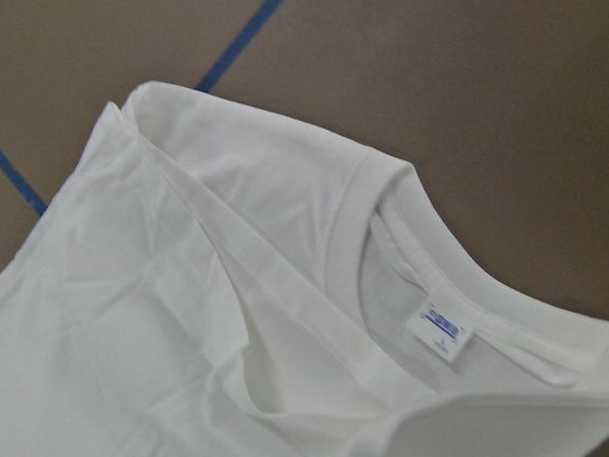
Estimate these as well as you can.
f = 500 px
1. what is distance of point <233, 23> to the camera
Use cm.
Looking through the camera, point <233, 23> is about 33.4 centimeters away.
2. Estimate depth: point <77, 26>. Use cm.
Relative to the camera, point <77, 26> sits at a depth of 37.1 centimeters.
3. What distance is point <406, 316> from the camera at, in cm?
The depth of point <406, 316> is 28.7 centimeters.
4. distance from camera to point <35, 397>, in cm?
The scene depth at point <35, 397> is 36.0 centimeters.
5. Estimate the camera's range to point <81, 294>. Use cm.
Seen from the camera, point <81, 294> lies at a depth of 35.2 centimeters.
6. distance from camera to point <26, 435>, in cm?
Looking through the camera, point <26, 435> is about 36.0 centimeters away.
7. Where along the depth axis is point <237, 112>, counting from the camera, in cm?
The depth of point <237, 112> is 32.3 centimeters.
